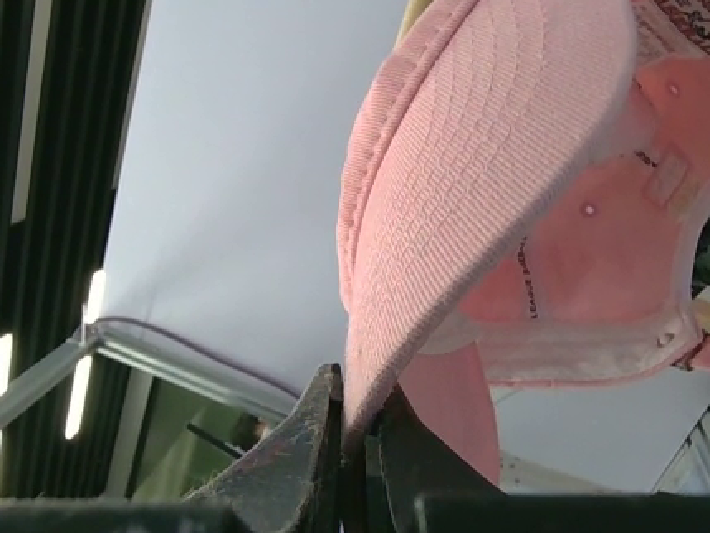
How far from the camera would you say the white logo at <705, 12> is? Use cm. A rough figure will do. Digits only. 18
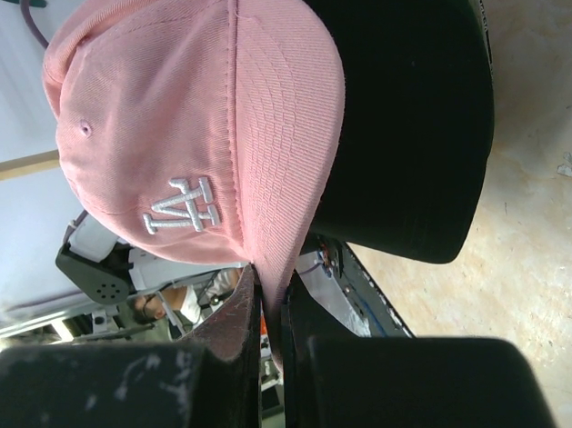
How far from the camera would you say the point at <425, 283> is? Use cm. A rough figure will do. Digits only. 35
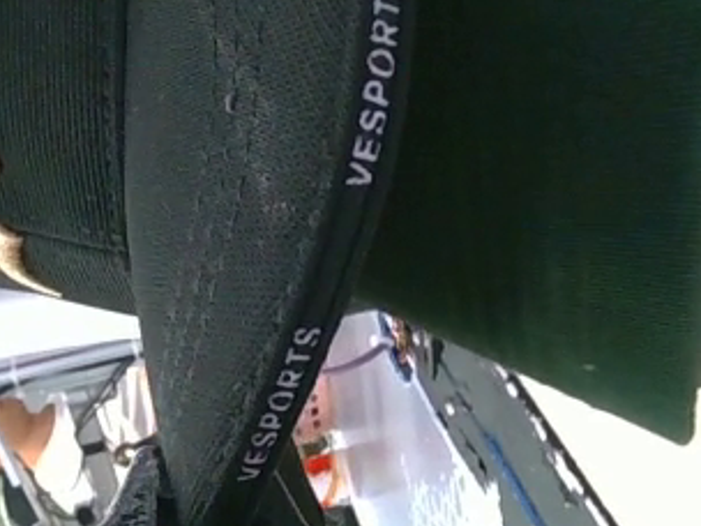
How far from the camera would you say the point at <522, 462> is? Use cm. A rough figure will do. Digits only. 49
